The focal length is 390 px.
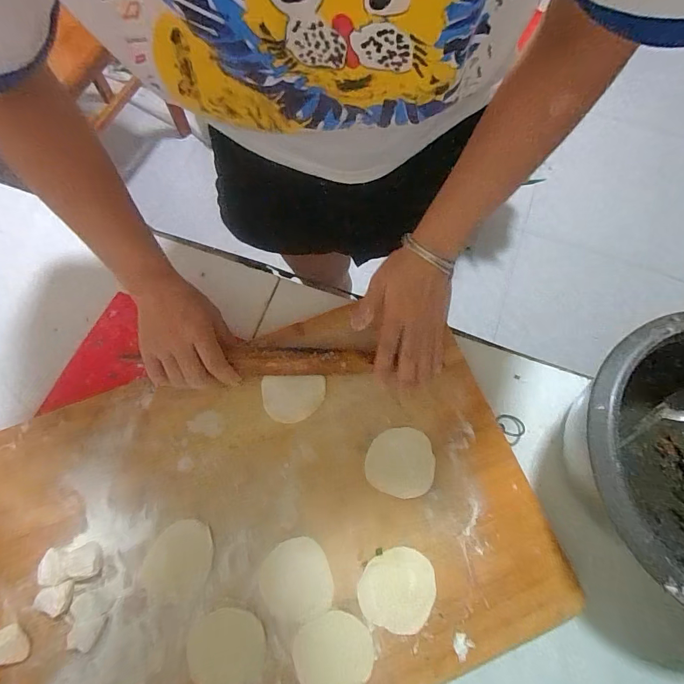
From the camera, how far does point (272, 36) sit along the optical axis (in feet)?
0.731

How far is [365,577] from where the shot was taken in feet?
1.225

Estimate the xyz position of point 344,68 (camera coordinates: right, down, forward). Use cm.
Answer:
(0.2, -16.9, 24.2)

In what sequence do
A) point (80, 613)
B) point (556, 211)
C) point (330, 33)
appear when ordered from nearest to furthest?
point (330, 33), point (80, 613), point (556, 211)

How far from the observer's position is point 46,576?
1.170ft

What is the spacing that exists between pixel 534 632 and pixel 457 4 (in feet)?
1.582

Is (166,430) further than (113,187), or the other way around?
(166,430)

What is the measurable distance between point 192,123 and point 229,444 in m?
1.414

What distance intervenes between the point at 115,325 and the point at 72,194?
167 millimetres

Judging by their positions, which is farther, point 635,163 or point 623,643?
point 635,163

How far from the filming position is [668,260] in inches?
54.85

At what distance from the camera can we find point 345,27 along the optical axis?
217mm

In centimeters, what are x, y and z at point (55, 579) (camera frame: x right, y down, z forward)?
(-26.3, 21.8, 35.9)

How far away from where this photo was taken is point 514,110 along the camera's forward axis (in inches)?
12.66

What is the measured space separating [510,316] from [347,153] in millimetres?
996

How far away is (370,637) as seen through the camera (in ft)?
1.173

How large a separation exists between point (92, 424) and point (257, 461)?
0.600 feet

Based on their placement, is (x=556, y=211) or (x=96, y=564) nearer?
(x=96, y=564)

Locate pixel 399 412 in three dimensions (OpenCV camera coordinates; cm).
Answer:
(6.2, 7.6, 42.0)

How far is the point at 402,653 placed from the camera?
1.160 ft

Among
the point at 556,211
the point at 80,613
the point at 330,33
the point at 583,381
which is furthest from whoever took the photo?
the point at 556,211

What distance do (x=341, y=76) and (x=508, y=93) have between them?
16.0 cm

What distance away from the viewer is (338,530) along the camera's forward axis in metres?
0.387
